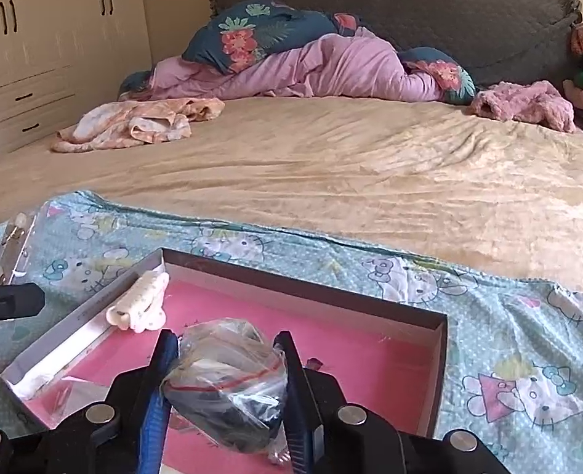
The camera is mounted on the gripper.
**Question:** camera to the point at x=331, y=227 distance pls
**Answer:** 50.4 centimetres or so.

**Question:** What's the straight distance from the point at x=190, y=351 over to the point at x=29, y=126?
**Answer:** I'd say 243.2 centimetres.

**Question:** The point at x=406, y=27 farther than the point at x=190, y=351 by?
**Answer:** The point at x=406, y=27 is 155.2 centimetres farther back.

